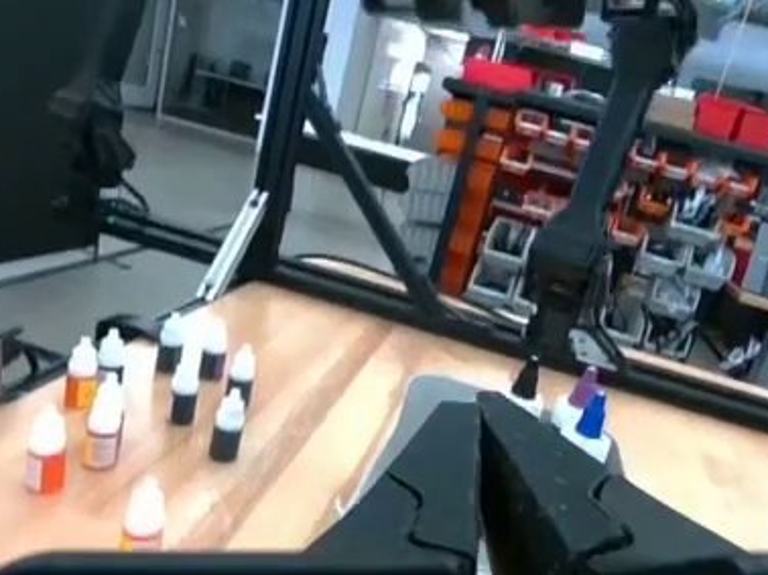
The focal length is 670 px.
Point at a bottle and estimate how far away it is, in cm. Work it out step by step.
Pixel: (45, 464)
Opposite edges: (43, 492), (52, 407)
Size in the image = √((52 - 43)² + (492 - 407)²) = 85 px
Physical size ≈ 4.7 cm
Depth = focal length · physical size / size in the image = 670 · 4.7 / 85 = 37.0 cm
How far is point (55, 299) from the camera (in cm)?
230.8
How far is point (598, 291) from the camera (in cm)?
76.0
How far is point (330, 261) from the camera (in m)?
0.876
